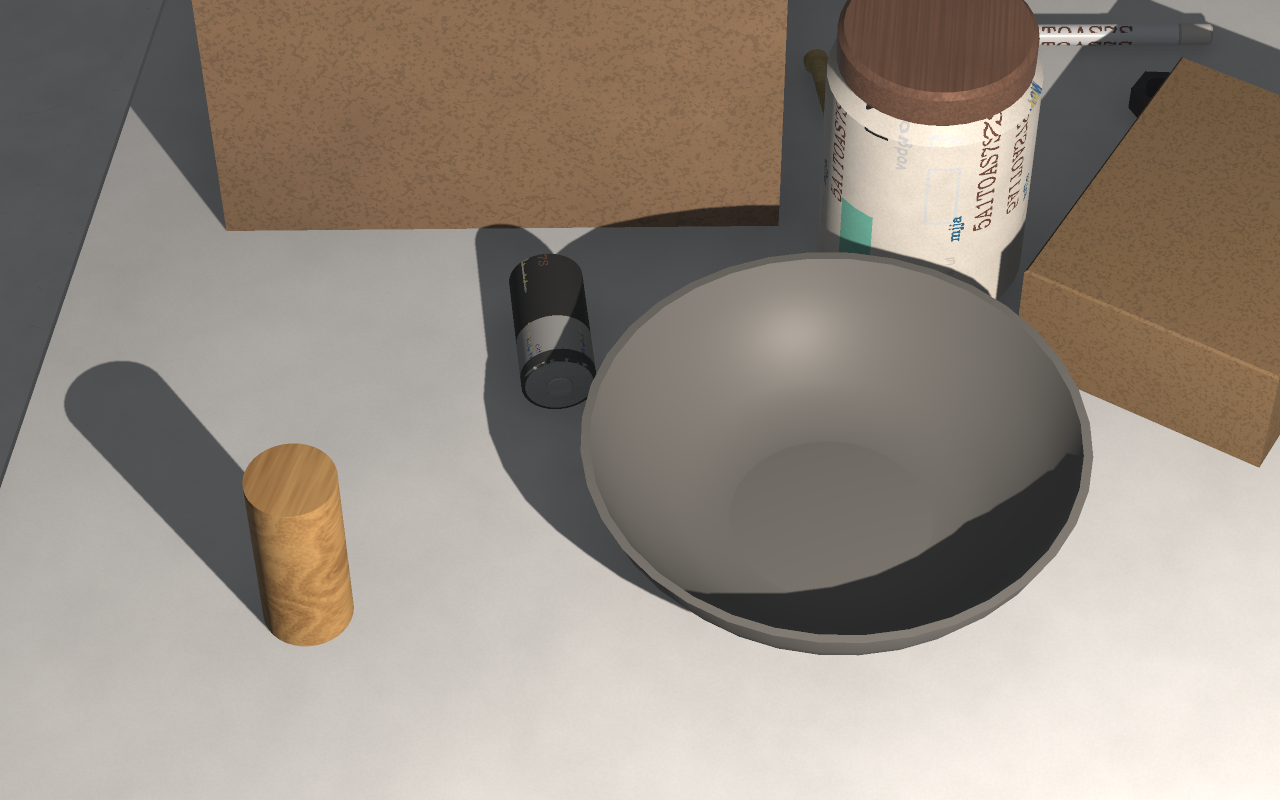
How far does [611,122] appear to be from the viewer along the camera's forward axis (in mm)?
1085

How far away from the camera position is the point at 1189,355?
40.53 inches

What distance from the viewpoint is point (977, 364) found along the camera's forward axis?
104.5 cm

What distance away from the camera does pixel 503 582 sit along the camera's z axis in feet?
3.342

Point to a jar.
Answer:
(931, 135)

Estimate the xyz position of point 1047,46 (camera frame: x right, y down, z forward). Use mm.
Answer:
(156, -135, 1187)

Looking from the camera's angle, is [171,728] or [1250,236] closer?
[171,728]

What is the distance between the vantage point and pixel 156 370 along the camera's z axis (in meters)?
1.080

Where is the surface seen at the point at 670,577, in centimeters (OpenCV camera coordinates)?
(1.0, 5.7, 99.1)

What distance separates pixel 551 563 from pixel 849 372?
4.90 inches

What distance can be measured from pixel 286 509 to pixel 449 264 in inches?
7.24

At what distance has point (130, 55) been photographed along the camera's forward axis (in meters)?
2.527

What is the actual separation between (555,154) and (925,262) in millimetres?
138

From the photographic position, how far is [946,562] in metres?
1.017

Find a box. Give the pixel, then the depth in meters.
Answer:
(1176, 267), 1.046 meters

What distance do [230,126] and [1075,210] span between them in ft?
0.967

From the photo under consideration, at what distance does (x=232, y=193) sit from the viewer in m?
1.110

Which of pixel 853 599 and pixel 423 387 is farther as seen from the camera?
pixel 423 387
